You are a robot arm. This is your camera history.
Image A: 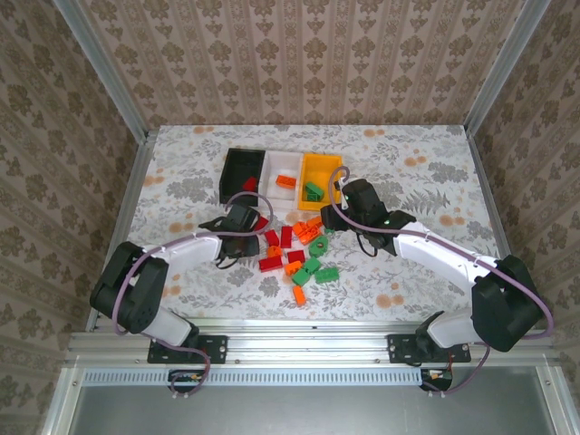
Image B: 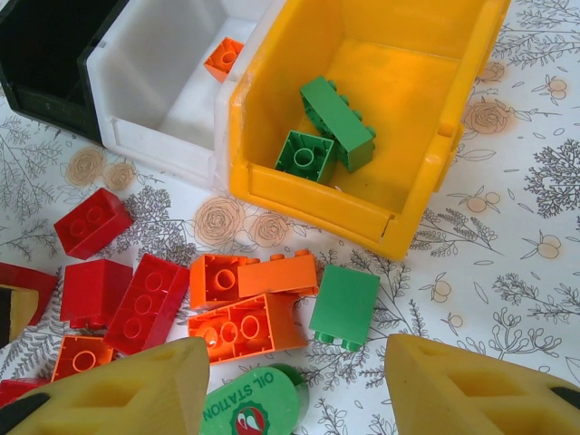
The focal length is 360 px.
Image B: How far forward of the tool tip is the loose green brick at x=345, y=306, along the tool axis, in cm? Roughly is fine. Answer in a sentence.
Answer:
The approach-axis offset between the TCP and the loose green brick at x=345, y=306 is 9 centimeters.
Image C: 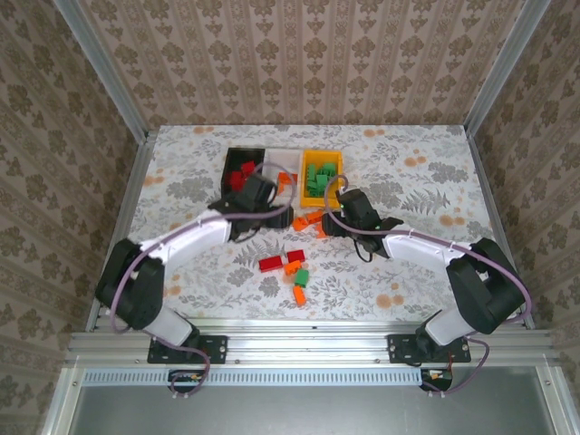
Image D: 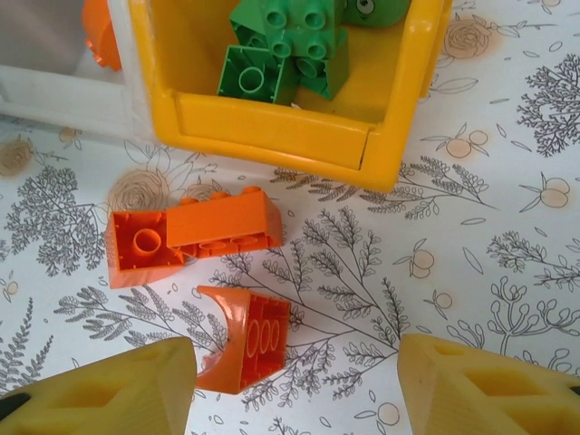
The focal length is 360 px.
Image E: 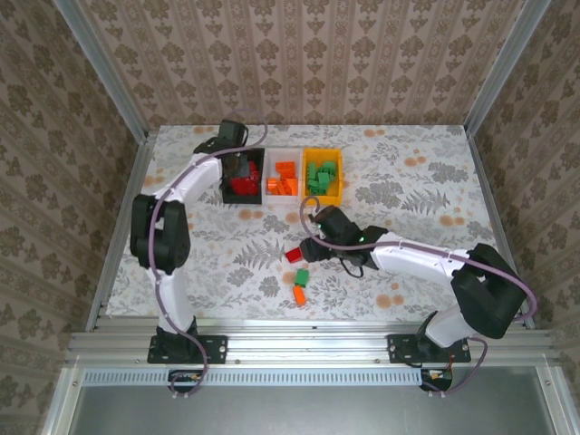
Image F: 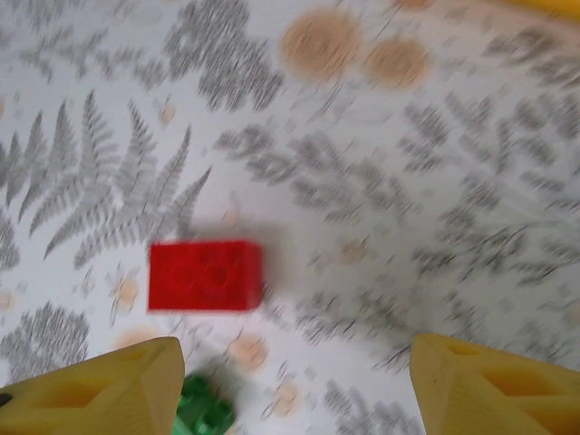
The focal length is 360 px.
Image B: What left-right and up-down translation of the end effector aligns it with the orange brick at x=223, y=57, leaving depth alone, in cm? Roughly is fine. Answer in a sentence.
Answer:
The planar move that aligns the end effector with the orange brick at x=223, y=57 is 6 centimeters to the left and 7 centimeters up.
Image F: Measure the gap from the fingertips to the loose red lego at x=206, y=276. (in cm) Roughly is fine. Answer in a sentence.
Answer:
From the end effector fingertips to the loose red lego at x=206, y=276 it is 8 centimeters.
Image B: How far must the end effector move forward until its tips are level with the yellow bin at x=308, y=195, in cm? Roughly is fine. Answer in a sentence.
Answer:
The approach depth from the fingertips to the yellow bin at x=308, y=195 is about 13 centimeters.
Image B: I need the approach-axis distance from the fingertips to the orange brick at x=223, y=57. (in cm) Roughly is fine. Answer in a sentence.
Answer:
Looking down the gripper's axis, the fingertips are behind the orange brick at x=223, y=57 by 25 centimeters.
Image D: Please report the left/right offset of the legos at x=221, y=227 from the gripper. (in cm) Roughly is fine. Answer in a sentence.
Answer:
Measured left/right from the fingertips, the legos at x=221, y=227 sits 3 centimeters to the left.
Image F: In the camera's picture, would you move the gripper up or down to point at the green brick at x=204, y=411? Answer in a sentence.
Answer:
As shown by the wrist cam, the gripper reaches the green brick at x=204, y=411 in aim by moving down.
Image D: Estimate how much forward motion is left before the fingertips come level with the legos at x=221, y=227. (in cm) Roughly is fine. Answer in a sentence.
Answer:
Counting only the direction the gripper points, the legos at x=221, y=227 is ahead of the jaw tips by 7 centimeters.
